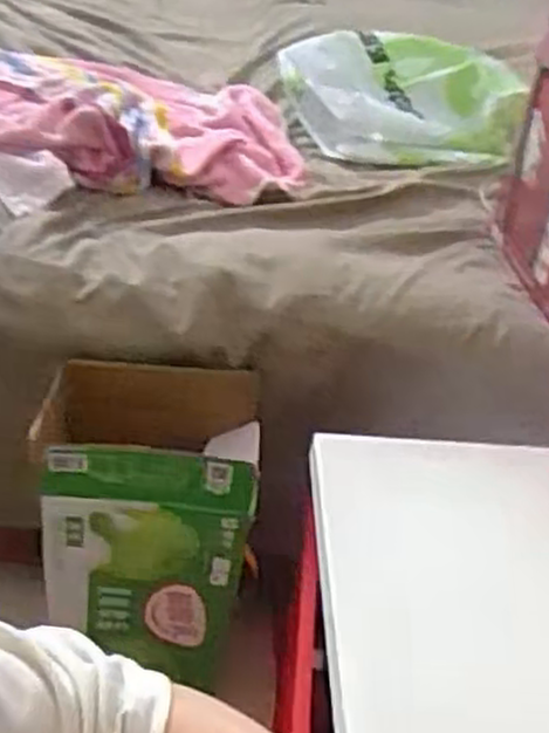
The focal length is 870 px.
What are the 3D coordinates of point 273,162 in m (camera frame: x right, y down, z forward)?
(-0.002, -0.240, 1.010)

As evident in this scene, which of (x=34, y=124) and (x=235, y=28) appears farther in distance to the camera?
(x=235, y=28)

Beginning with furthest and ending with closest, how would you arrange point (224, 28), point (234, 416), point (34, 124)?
point (224, 28), point (34, 124), point (234, 416)

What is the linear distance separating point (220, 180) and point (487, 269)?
30.3cm

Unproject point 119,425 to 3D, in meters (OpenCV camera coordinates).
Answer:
(-0.148, 0.057, 0.822)

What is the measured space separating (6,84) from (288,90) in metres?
0.389

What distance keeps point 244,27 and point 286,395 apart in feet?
2.723

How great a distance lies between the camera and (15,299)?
783 mm

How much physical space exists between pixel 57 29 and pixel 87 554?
0.874m

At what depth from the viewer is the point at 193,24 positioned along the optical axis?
1381 mm

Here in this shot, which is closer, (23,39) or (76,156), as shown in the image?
(76,156)

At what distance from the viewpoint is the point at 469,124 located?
1.126m

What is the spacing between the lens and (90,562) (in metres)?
0.789

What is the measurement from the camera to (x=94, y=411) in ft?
2.659

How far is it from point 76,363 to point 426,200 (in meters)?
0.472

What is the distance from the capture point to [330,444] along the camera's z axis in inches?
21.52

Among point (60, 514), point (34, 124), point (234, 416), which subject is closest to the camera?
point (60, 514)

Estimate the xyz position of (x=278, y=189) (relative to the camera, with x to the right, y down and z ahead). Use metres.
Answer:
(0.003, -0.197, 0.957)

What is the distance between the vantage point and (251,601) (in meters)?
0.877

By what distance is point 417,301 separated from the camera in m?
0.828

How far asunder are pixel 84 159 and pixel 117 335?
26.7 cm

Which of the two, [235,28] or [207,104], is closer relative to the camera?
[207,104]

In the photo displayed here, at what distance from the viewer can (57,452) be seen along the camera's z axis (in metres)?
0.701
